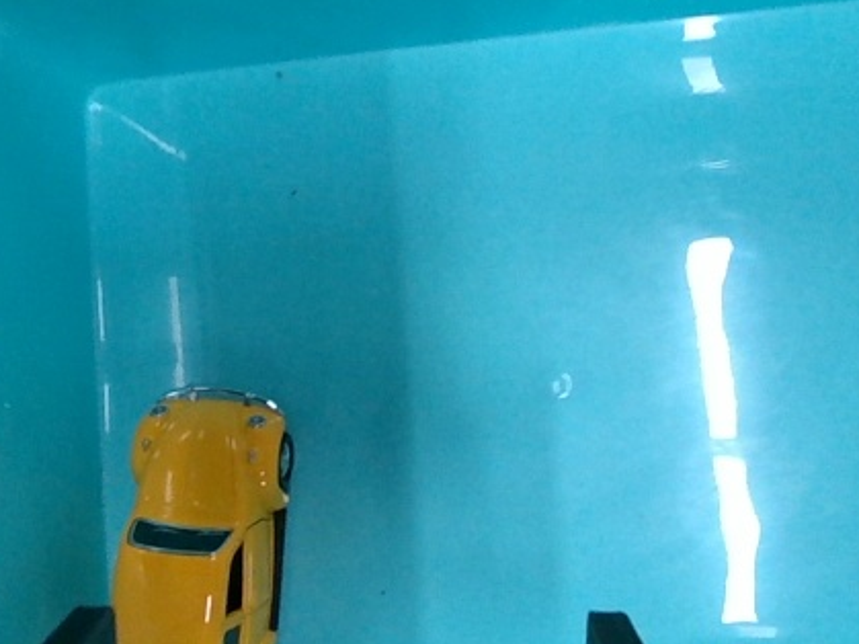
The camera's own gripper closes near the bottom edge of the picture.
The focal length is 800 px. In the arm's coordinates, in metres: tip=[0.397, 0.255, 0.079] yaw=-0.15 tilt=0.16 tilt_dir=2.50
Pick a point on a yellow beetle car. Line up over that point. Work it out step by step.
Yellow beetle car: pixel (199, 565)
Where the gripper would land: (412, 517)
Error right in the image ≈ -0.055 m
Error up in the image ≈ -0.005 m
Image right, in the arm's axes = (cos(yaw), sin(yaw)) = (cos(-0.15), sin(-0.15)) = (0.989, -0.149)
Image up, in the arm's axes = (-sin(yaw), cos(yaw)) = (0.149, 0.989)
Move = error right × image right + error up × image up = -0.055 × (0.989, -0.149) + (-0.005) × (0.149, 0.989) = (-0.055, 0.003) m
New position = tip + move = (0.397, 0.255) + (-0.055, 0.003) = (0.342, 0.258) m
Distance to move = √((-0.055)² + 0.003²) = 0.055 m
Lined up before moving (within 0.02 m)? 0.055 ≥ 0.02, so no
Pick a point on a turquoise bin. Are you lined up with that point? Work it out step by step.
Turquoise bin: pixel (599, 165)
Where the gripper would land: (412, 517)
Error right in the image ≈ 0.060 m
Error up in the image ≈ 0.110 m
Image right, in the arm's axes = (cos(yaw), sin(yaw)) = (cos(-0.15), sin(-0.15)) = (0.989, -0.149)
Image up, in the arm's axes = (-sin(yaw), cos(yaw)) = (0.149, 0.989)
Move = error right × image right + error up × image up = 0.060 × (0.989, -0.149) + 0.110 × (0.149, 0.989) = (0.076, 0.100) m
New position = tip + move = (0.397, 0.255) + (0.076, 0.100) = (0.473, 0.355) m
Distance to move = √(0.076² + 0.100²) = 0.126 m
Lined up (within 0.02 m)? 0.126 ≥ 0.02, so no
